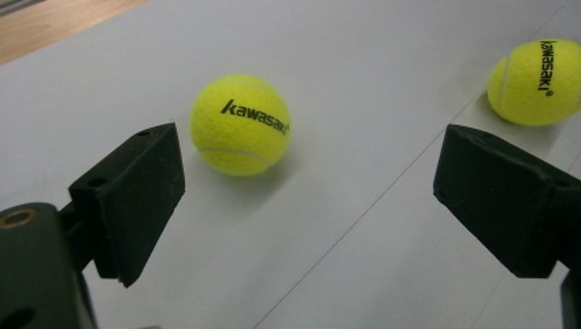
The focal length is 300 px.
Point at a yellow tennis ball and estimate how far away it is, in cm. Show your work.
Pixel: (535, 77)
Opposite edges: (534, 41), (534, 125)
Span in pixels = 125 - 41 = 84 px
Real span ≈ 6.3 cm
Depth = focal length * real span / span in pixels = 300 * 6.3 / 84 = 22.5 cm
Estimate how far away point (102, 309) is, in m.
0.17
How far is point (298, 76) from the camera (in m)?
0.27
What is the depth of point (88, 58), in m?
0.26
